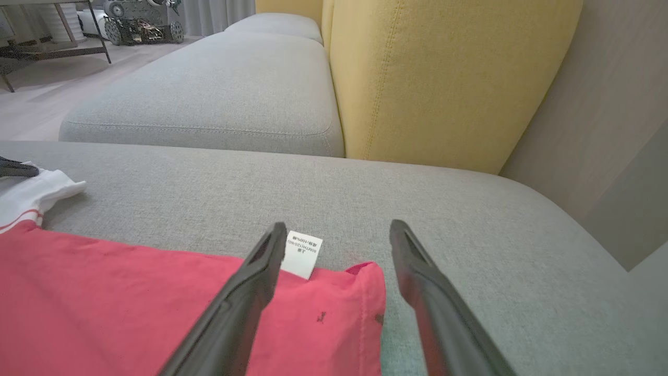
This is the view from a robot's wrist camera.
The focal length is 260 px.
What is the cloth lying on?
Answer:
It is lying on a grey upholstered sofa seat.
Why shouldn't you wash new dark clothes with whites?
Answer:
The dye may run
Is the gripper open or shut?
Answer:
Open
From where this photo was taken, how far away is the spot at pixel (582, 23)?
Answer:
37.6 centimetres
Quick one: depth of the yellow cushion near (443, 78)?
Answer:
38.3 centimetres
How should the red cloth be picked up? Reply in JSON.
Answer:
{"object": "red cloth", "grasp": "pinch a raised edge or fold", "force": "gentle", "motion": "lift slowly so it doesn't snag"}
How long would a straight line from the yellow cushion near (443, 78) to the spot at pixel (251, 163) be?
Answer:
30.8 centimetres
